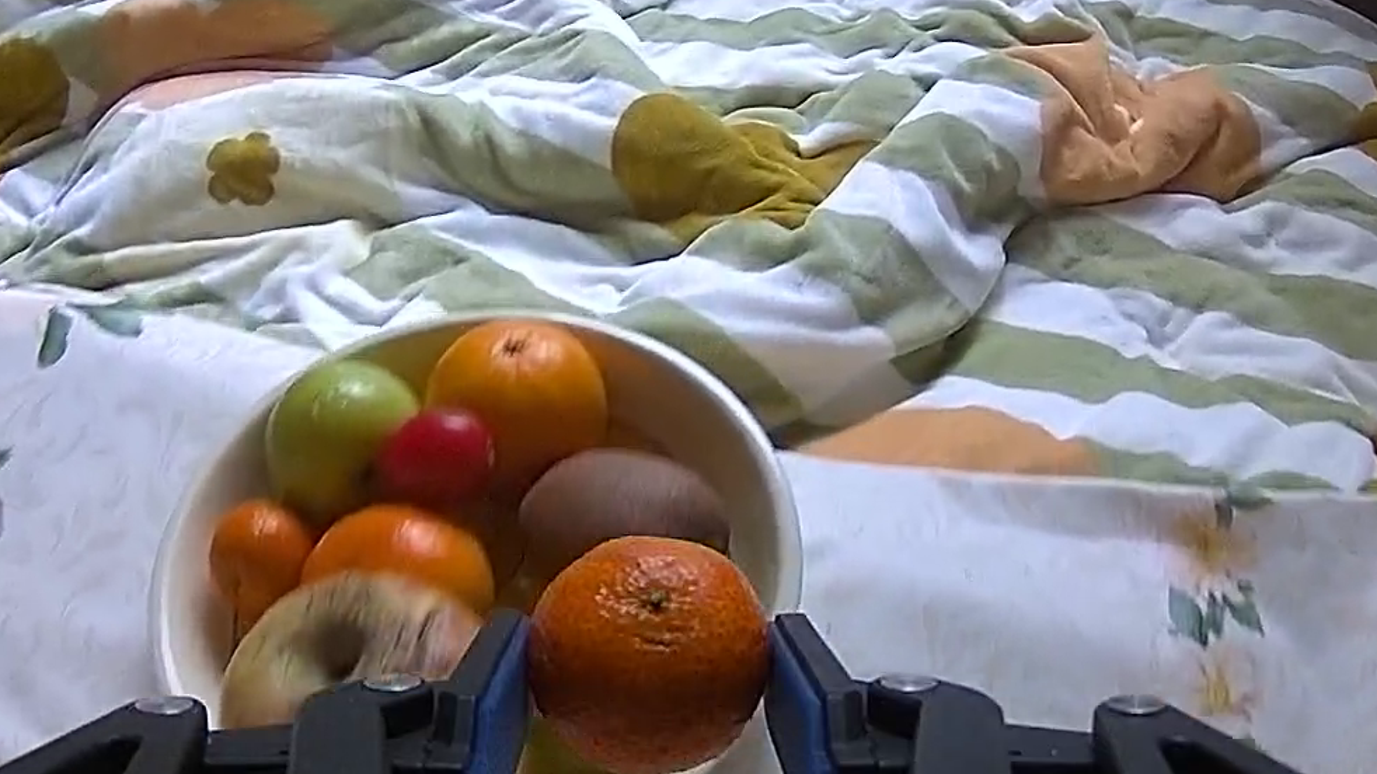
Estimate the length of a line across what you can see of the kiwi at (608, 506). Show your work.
Physical size ≈ 5.7 cm
Endpoints: (520, 519), (716, 492)
Size in the image = √((716 − 520)² + (519 − 492)²) = 198 px
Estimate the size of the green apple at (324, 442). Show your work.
Physical size ≈ 5.0 cm
Endpoints: (288, 503), (372, 365)
Size in the image = √((372 − 288)² + (503 − 365)²) = 162 px
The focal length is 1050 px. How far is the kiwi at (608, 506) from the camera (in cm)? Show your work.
Distance = focal length × physical size / size in the image = 1050 × 5.7 / 198 = 30.2 cm
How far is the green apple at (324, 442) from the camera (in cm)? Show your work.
Distance = focal length × physical size / size in the image = 1050 × 5.0 / 162 = 32.4 cm
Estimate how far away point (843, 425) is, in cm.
57.6
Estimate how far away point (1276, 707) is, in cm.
27.0
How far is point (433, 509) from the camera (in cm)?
29.4
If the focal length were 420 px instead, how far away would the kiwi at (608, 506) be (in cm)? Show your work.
Distance = focal length × physical size / size in the image = 420 × 5.7 / 198 = 12.1 cm
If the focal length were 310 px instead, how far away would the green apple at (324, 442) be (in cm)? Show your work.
Distance = focal length × physical size / size in the image = 310 × 5.0 / 162 = 9.6 cm
